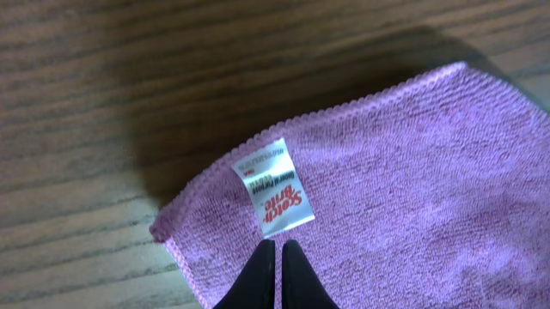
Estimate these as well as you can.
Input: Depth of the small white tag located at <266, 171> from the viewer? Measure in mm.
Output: Roughly 104 mm.
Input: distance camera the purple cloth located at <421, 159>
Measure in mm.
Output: Estimated at 113 mm.
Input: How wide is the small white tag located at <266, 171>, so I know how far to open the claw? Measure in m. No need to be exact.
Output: Around 0.02 m, I'd say.
